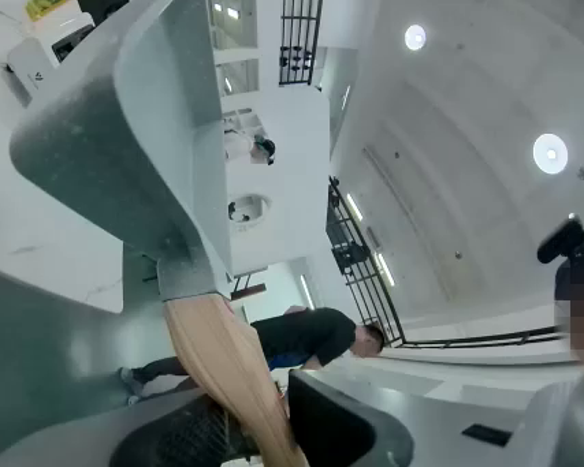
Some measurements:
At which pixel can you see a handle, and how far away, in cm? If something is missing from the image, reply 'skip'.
x=234, y=388, 7 cm
